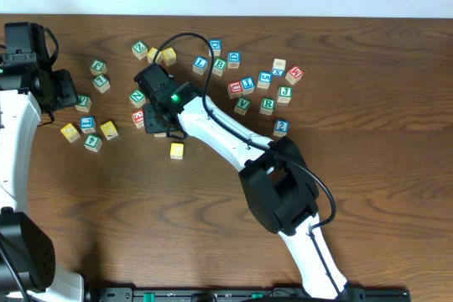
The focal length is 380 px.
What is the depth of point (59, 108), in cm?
71.6
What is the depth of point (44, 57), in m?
0.613
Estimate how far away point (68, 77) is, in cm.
70.9
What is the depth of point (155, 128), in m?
0.848
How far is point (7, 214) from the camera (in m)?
0.415
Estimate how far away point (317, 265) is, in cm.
62.7
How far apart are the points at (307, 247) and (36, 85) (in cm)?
47.5
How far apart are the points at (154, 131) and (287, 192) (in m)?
0.371
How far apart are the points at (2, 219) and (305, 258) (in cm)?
45.1
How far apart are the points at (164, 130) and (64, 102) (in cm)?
23.3
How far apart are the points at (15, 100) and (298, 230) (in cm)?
44.4
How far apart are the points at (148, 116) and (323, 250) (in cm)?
44.7
